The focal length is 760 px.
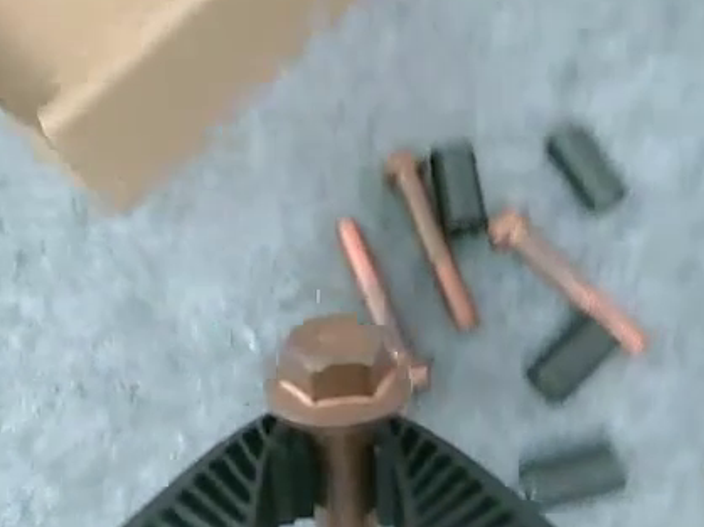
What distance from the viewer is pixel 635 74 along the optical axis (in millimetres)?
327

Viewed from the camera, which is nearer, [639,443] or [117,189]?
[639,443]

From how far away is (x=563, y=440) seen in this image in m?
0.279

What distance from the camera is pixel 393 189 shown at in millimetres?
315

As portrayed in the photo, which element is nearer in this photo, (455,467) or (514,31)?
(455,467)

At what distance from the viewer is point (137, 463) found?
282mm

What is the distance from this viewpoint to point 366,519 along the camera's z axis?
0.420ft

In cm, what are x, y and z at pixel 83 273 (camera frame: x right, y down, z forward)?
(-10.7, 0.4, 30.9)

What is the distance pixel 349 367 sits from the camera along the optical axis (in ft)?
0.370

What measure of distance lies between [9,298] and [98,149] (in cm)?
7.9

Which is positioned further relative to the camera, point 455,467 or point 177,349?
point 177,349

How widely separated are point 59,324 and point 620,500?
223mm

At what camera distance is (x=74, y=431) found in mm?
287

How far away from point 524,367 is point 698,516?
81mm

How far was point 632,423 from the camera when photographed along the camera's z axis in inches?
11.05

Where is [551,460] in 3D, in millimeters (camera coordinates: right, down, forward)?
(71, 70, 264)

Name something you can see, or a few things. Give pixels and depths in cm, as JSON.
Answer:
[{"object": "copper bolt", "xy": [339, 372], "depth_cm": 11.3}, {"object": "cardboard box", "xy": [130, 46], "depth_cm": 25.9}]

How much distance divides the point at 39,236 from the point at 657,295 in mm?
249
